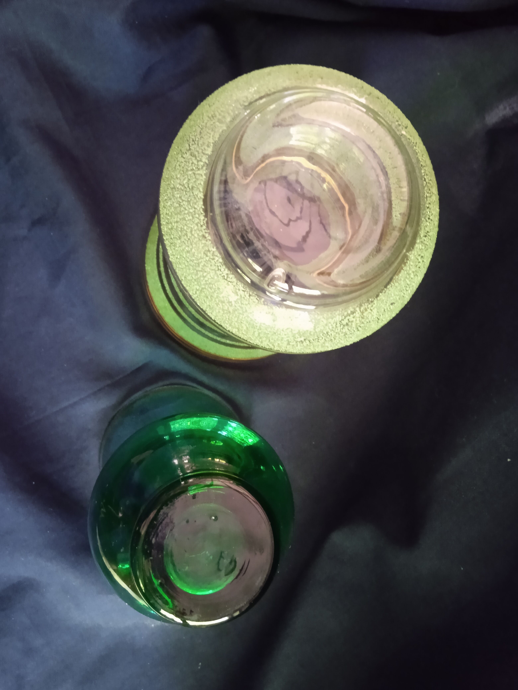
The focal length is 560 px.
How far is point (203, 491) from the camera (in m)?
0.204
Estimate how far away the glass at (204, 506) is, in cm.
24.6
